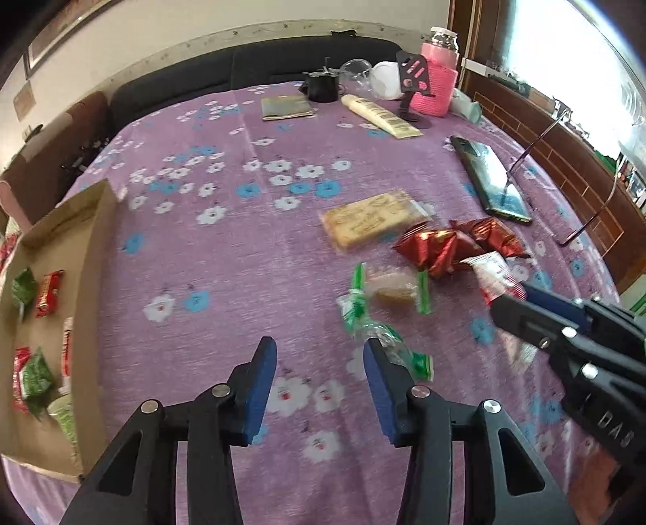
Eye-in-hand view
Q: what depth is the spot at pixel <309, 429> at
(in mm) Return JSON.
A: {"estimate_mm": 117}
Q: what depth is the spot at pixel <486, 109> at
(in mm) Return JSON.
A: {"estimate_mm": 778}
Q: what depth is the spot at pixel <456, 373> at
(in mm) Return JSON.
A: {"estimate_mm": 131}
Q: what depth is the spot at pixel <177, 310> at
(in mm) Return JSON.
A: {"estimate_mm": 155}
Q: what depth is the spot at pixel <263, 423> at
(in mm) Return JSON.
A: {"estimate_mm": 119}
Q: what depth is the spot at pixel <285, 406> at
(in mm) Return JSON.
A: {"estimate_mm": 125}
